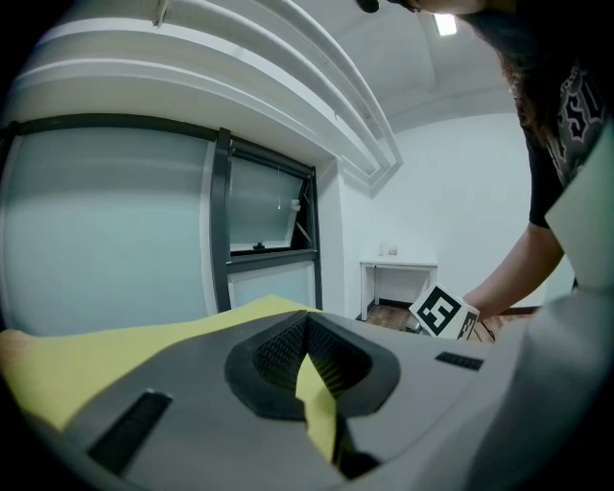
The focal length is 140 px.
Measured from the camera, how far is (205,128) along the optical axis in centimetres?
63.1

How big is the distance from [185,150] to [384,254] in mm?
2202

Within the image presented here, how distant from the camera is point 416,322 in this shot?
17.5cm

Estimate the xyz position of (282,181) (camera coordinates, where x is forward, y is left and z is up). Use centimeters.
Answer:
(125.1, 22.8, 57.7)

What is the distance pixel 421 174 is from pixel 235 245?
216.3 cm

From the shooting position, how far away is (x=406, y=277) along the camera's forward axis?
5.409 feet

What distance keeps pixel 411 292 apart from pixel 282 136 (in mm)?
2196

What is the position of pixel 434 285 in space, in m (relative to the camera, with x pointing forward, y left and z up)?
(0.182, -0.200, -0.064)

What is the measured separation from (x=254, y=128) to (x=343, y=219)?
37.52 inches

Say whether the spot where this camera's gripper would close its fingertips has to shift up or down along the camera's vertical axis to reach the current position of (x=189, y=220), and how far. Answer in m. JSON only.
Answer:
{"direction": "up", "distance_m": 0.194}

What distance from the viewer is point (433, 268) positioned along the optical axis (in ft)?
3.47

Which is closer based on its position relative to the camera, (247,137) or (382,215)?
(247,137)

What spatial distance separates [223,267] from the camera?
29.26 inches

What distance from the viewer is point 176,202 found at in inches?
24.52

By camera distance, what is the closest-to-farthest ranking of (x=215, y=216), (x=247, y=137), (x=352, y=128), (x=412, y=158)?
(x=215, y=216), (x=247, y=137), (x=352, y=128), (x=412, y=158)

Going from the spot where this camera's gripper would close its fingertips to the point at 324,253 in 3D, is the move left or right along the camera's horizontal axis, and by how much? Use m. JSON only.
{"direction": "right", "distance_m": 0.151}

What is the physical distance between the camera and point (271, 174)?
1.15 m

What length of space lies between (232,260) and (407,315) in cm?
201.5

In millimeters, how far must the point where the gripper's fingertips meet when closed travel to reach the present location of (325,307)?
1409

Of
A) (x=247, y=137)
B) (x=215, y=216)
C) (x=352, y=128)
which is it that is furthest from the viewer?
(x=352, y=128)

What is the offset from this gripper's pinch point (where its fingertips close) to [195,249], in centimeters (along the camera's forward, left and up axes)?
(60.1, 65.1, 2.5)

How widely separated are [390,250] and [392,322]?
2.910ft

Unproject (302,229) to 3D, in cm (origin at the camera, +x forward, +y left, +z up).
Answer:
(144.0, 4.9, 15.2)

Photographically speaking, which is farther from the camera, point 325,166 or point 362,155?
point 362,155

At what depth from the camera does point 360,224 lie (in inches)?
59.52

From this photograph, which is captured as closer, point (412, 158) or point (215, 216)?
point (215, 216)

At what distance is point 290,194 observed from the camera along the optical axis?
135.3 centimetres
